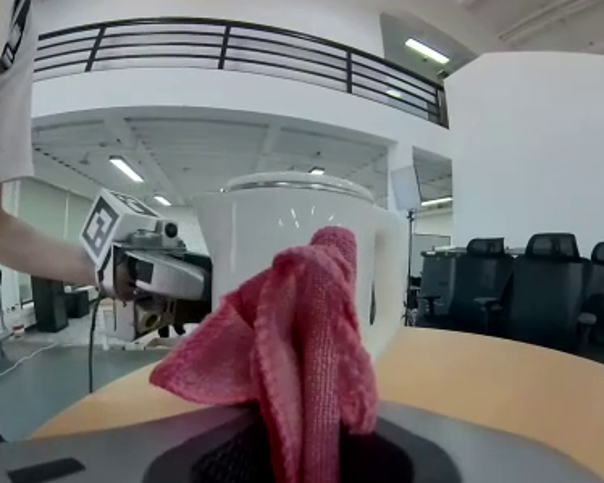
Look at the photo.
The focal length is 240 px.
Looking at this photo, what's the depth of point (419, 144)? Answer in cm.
Point (419, 144) sits about 293.3 centimeters away.
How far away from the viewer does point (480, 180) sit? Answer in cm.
The depth is 264.8 centimeters.
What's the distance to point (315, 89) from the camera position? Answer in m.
The depth is 2.553 meters.
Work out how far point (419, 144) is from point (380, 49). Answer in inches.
68.1 inches
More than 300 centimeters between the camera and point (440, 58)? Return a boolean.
True
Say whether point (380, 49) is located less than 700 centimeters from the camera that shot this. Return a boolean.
True
